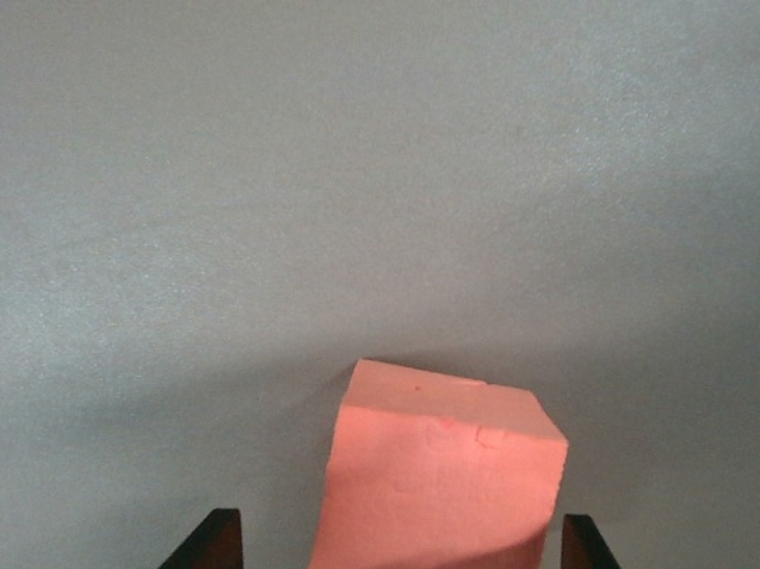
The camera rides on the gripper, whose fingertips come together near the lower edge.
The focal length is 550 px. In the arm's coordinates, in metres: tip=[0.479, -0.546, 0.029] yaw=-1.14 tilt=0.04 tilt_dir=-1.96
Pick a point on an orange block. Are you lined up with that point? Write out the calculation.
Orange block: at (432, 510)
Spot straight below the gripper: (402, 544)
Gap right in the picture ≈ 0.009 m
Gap up in the picture ≈ 0.022 m
Picture right, in the arm's axes = (cos(yaw), sin(yaw)) = (cos(-1.14), sin(-1.14)) = (0.418, -0.909)
Picture up, in the arm's axes = (-sin(yaw), cos(yaw)) = (0.909, 0.418)
Move = gap right · picture right + gap up · picture up = 0.009 · (0.418, -0.909) + 0.022 · (0.909, 0.418) = (0.024, 0.001) m
New position = tip + move = (0.479, -0.546) + (0.024, 0.001) = (0.503, -0.545) m
Distance to move = √(0.024² + 0.001²) = 0.024 m
Lined up (within 0.02 m)? 0.024 ≥ 0.02, so no
